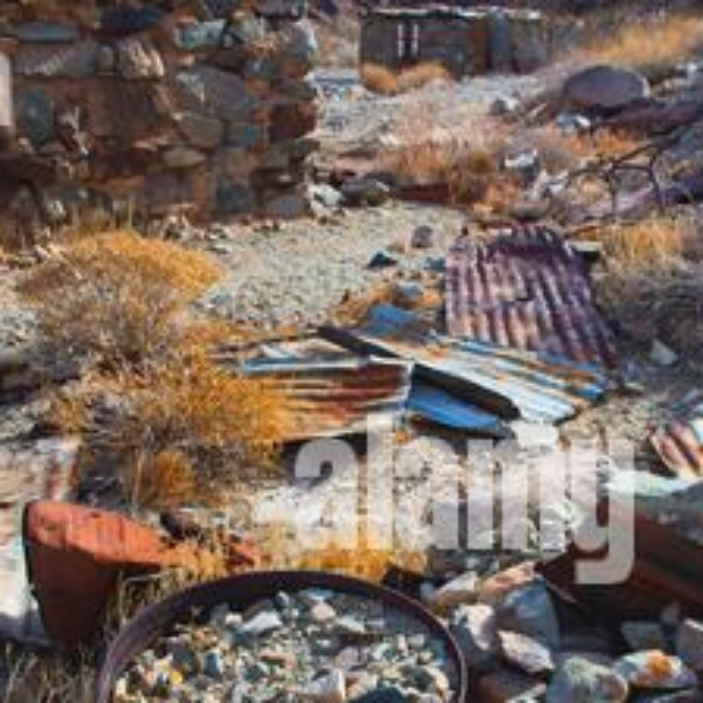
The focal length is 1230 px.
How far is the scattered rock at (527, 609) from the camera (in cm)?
334.6
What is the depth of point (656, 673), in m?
3.09
